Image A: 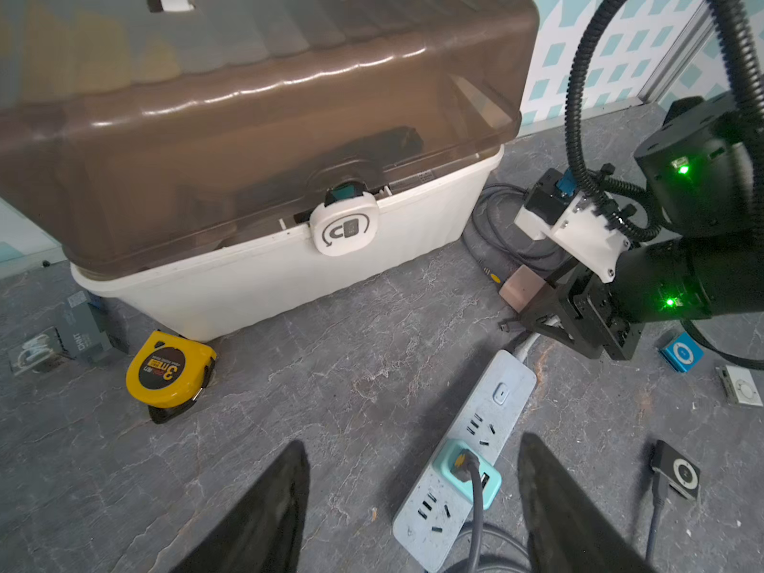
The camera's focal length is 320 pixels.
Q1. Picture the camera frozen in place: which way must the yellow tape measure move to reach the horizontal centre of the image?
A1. right

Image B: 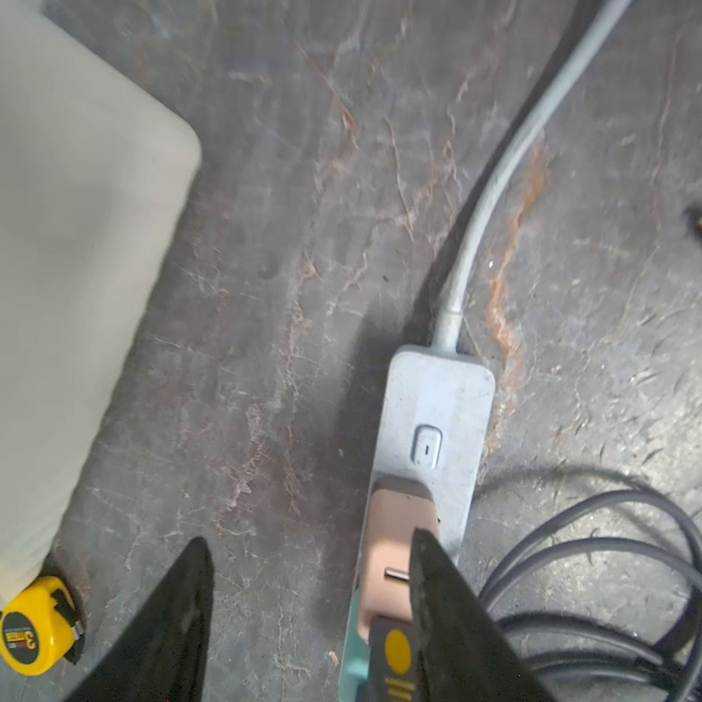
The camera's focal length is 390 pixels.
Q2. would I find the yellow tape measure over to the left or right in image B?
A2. left

